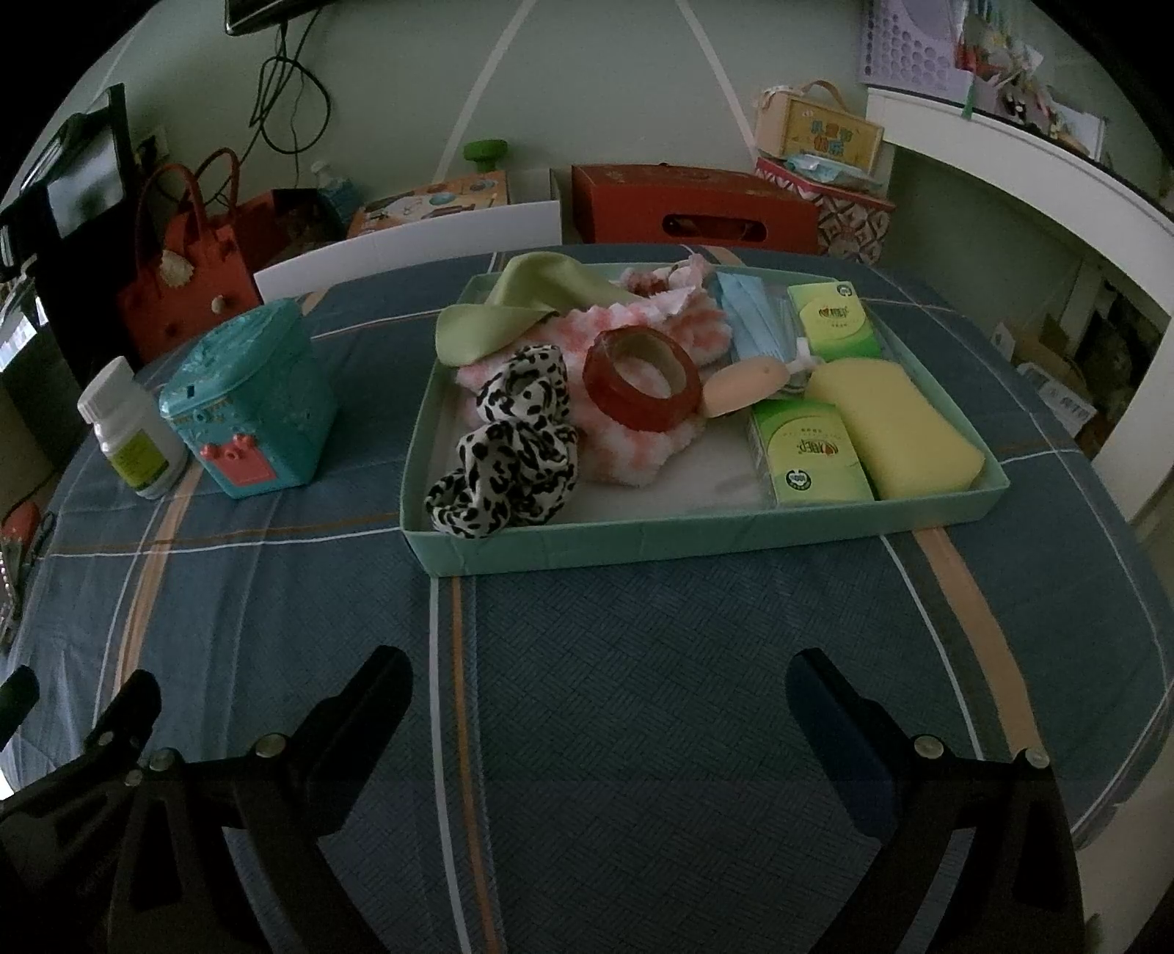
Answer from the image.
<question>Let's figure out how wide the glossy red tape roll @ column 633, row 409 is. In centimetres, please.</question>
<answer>~5.3 centimetres</answer>
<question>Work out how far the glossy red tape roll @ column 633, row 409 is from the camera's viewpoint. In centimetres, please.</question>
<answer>~18.2 centimetres</answer>
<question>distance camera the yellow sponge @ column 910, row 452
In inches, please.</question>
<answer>~6.8 inches</answer>
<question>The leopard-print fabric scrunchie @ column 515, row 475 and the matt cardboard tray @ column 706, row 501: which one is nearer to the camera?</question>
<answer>The leopard-print fabric scrunchie</answer>
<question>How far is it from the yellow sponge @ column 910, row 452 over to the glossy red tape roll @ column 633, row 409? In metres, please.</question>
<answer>~0.133 metres</answer>
